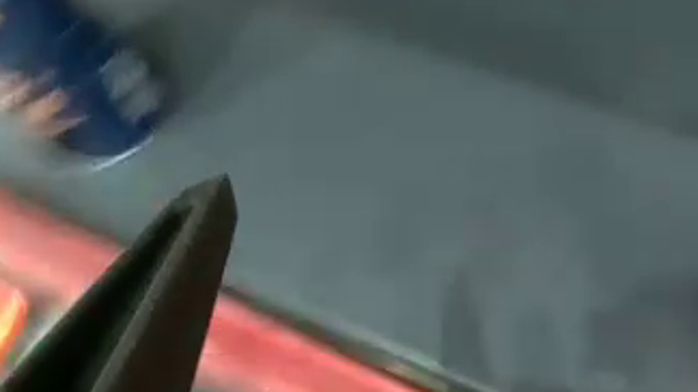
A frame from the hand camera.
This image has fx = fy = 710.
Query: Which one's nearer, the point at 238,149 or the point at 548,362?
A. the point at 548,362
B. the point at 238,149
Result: A.
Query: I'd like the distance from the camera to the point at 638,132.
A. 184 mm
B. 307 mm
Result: B.
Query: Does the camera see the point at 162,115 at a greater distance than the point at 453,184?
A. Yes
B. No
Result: A.
